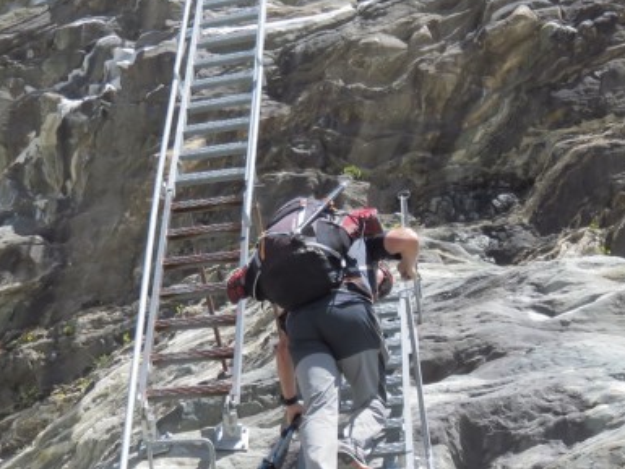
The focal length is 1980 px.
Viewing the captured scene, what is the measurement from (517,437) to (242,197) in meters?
4.20

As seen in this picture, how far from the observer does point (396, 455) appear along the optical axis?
850cm

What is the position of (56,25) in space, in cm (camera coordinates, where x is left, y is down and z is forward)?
(210, -171, 1620)

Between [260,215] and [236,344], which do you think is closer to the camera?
[236,344]

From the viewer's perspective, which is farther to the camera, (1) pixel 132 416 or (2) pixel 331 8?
(2) pixel 331 8

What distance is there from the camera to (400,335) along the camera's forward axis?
9454 millimetres

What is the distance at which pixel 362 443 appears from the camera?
863cm

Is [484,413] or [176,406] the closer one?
[484,413]

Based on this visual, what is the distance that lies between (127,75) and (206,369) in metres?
4.43

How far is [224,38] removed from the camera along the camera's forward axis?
14906 millimetres

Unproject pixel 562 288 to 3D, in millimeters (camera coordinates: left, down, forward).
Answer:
(-1310, 281, 10347)

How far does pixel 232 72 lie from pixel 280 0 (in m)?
1.41

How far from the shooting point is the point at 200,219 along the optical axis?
1393cm

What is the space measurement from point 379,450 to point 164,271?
16.7 feet

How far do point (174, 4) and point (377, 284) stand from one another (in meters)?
6.80

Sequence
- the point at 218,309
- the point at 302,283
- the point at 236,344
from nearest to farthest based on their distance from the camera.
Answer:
the point at 302,283 → the point at 236,344 → the point at 218,309

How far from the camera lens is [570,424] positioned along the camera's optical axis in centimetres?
872

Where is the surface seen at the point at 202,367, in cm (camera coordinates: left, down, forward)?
(63, 77, 1147)

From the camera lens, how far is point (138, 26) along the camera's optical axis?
15.8 metres

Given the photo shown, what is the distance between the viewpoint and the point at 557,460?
8431 mm

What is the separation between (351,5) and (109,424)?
574 cm

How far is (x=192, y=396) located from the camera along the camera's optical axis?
10.6 m

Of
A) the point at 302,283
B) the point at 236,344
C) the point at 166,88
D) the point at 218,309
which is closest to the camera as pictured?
the point at 302,283
